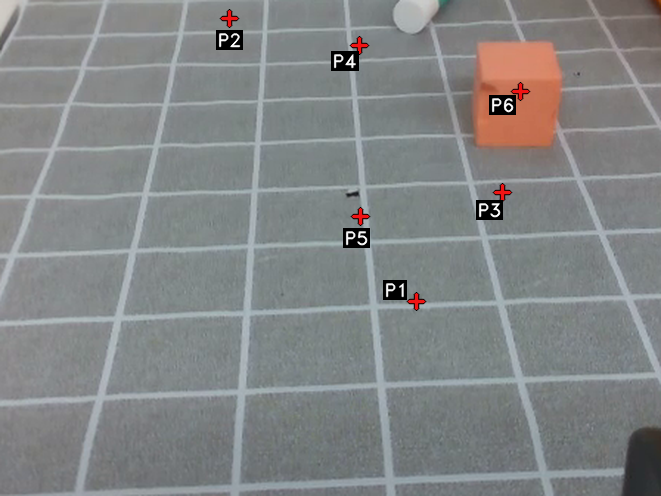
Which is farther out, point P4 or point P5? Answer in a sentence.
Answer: When point P4 and point P5 are compared by camera distance, the farther is point P4.
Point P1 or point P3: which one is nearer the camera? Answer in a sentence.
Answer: Looking at point P1 and point P3, the camera sits closer to point P1.
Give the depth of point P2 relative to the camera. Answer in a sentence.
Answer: The photo places point P2 at a depth of 49.6 centimetres.
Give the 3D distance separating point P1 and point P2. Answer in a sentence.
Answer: The distance of point P1 from point P2 is about 24.8 centimetres.
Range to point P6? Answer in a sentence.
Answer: Point P6 lies at roughly 37.2 centimetres from the camera.
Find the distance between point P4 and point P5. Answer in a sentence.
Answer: The distance from point P4 to point P5 is 14.7 centimetres.
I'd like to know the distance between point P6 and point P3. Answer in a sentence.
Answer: Point P6 and point P3 are 4.5 centimetres apart.
